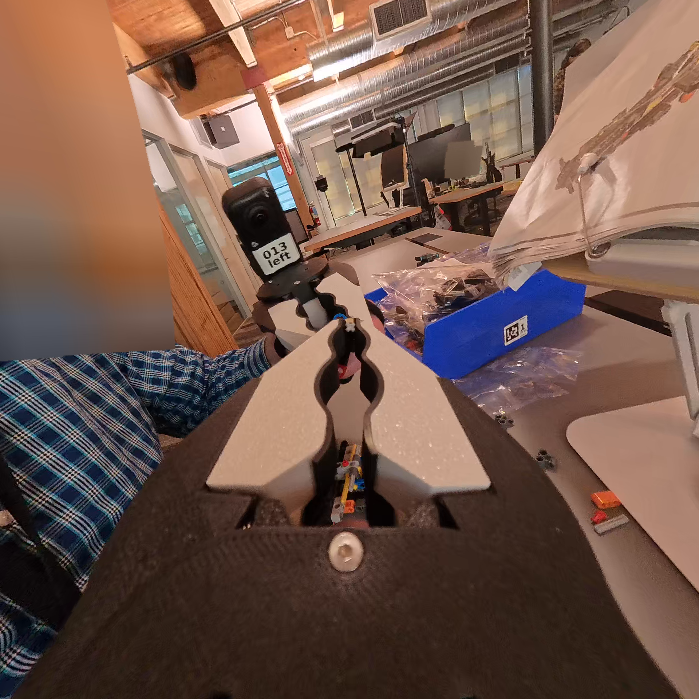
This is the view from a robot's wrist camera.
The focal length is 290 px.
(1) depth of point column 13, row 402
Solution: I'd estimate 22 centimetres.
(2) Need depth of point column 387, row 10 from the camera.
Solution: About 339 centimetres.
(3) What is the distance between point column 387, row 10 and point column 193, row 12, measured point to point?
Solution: Straight line: 218 centimetres.
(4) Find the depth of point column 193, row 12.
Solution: About 324 centimetres.
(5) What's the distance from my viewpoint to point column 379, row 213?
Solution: I'd say 229 centimetres.
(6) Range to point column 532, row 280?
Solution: About 37 centimetres from the camera.
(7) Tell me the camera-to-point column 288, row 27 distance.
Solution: It's roughly 378 centimetres from the lens.
